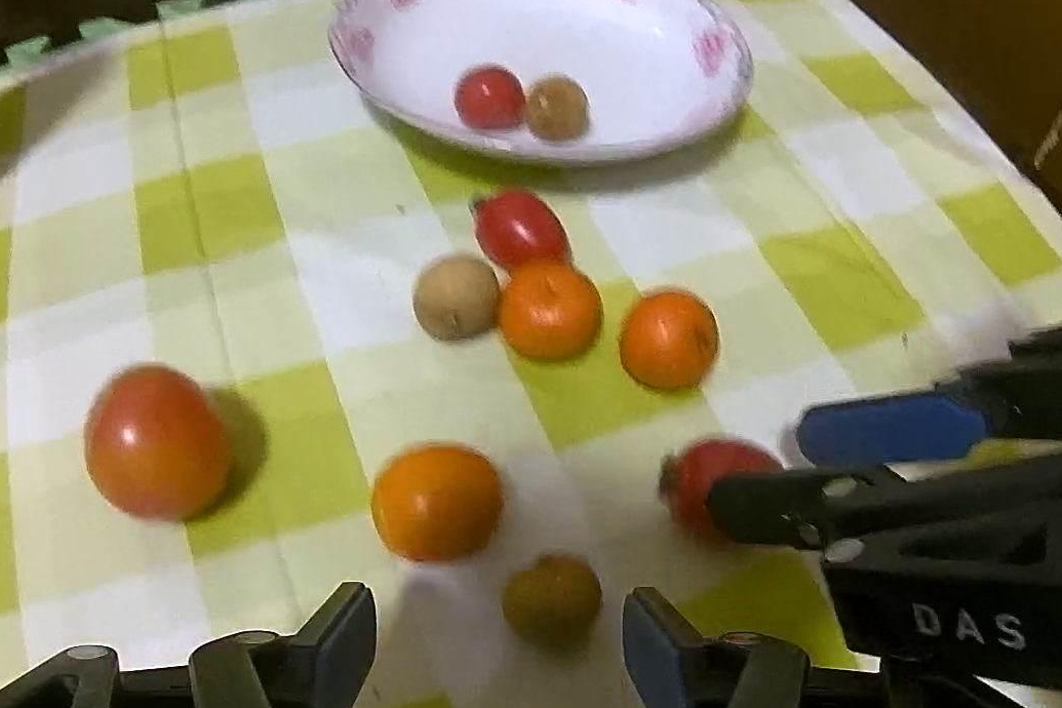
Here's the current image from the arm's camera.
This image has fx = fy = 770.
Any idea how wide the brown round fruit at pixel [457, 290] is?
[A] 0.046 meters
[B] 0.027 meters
[B] 0.027 meters
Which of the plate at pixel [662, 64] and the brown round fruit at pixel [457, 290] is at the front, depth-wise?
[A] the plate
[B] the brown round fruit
[B] the brown round fruit
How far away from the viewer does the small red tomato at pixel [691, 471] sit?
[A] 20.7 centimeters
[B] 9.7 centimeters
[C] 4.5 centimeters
[A] 20.7 centimeters
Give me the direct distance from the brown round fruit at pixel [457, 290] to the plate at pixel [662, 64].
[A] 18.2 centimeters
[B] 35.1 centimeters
[A] 18.2 centimeters
